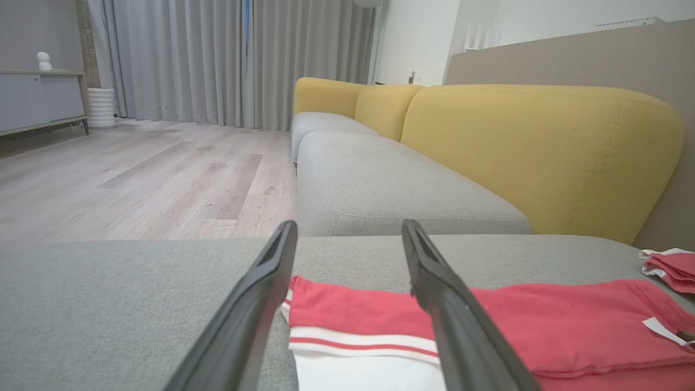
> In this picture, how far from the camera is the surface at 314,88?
Around 252.7 cm.
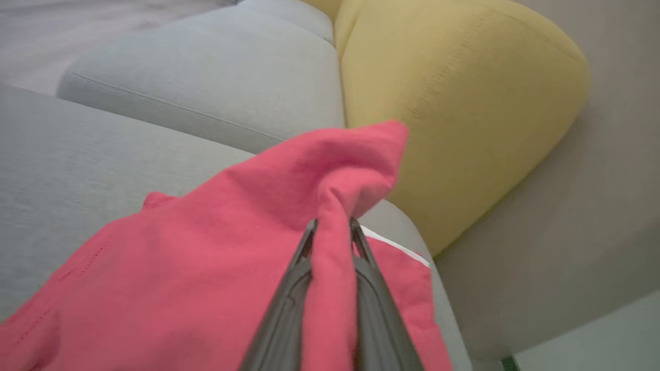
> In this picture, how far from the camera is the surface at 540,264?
Around 44.0 cm.
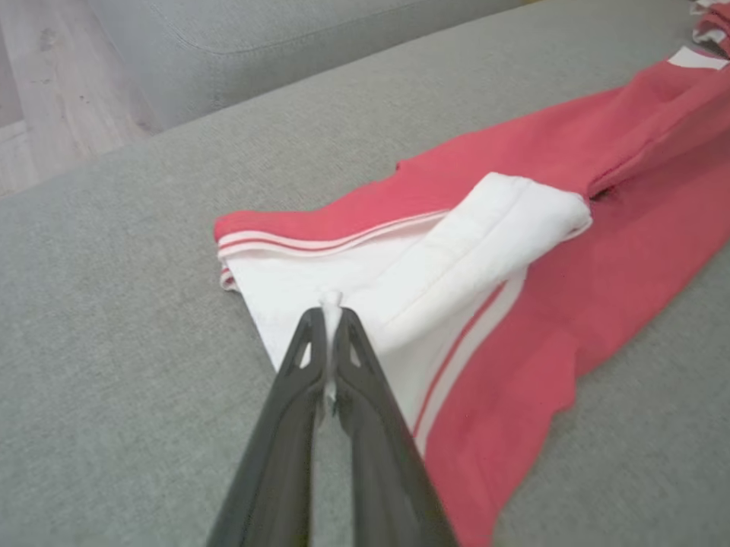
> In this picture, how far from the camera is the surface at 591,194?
Around 20.6 cm.
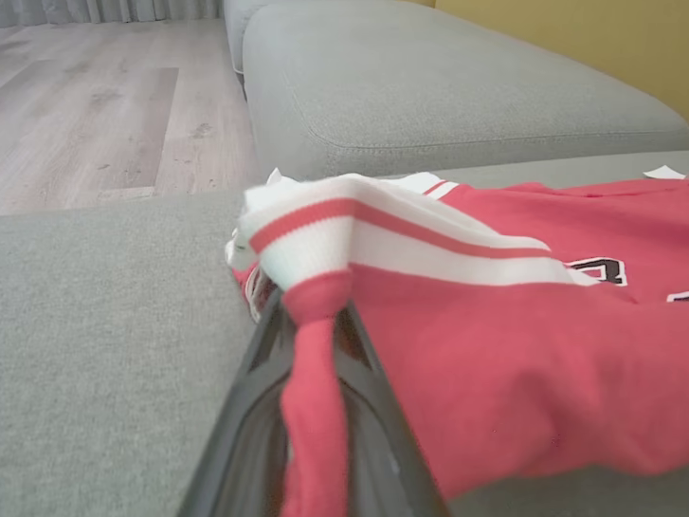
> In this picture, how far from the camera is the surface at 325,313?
Around 9.1 cm.
